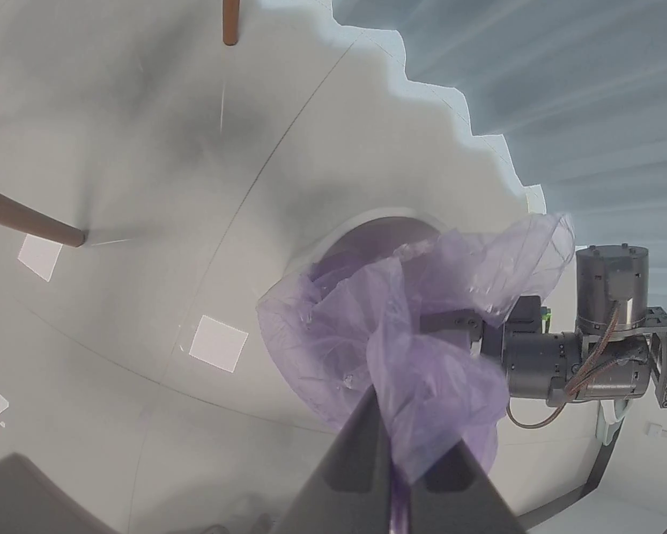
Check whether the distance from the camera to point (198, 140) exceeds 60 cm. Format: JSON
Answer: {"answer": false}
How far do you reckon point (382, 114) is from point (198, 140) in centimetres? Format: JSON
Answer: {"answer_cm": 35.6}
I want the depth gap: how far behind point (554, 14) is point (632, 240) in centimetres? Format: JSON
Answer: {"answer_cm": 32.3}
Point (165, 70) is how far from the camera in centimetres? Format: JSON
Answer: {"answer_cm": 38.5}
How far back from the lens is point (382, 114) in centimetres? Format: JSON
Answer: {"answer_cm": 51.7}
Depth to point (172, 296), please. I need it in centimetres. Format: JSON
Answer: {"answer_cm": 42.4}
